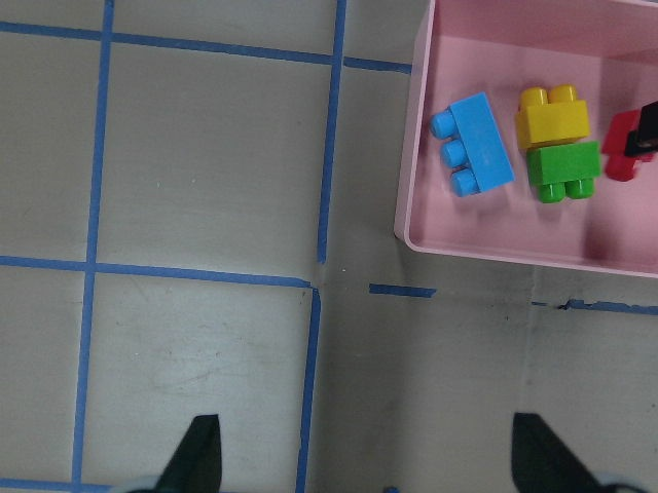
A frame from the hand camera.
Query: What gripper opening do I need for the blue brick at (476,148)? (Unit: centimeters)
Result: 6.1 cm
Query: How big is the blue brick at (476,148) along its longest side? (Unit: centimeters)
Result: 9.4 cm
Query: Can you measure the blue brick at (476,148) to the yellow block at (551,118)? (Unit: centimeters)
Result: 8.3 cm
